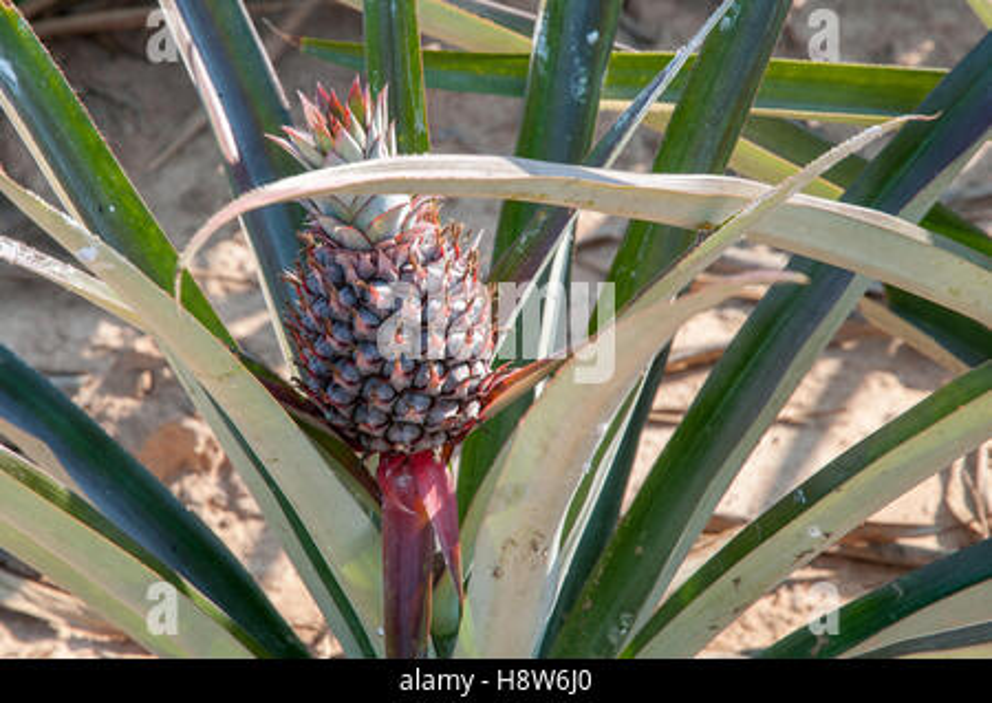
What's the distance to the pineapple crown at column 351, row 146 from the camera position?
About 33.2 inches
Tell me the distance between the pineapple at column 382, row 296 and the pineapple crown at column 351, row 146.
About 3.1 inches
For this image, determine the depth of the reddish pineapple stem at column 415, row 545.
About 34.0 inches
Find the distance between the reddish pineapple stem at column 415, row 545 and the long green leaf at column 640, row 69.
About 16.4 inches
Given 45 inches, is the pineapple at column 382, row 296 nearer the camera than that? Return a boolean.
True
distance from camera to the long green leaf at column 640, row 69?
About 44.1 inches
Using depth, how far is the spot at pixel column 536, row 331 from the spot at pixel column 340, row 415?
About 7.3 inches
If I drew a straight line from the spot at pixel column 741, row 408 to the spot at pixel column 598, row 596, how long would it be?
About 5.6 inches
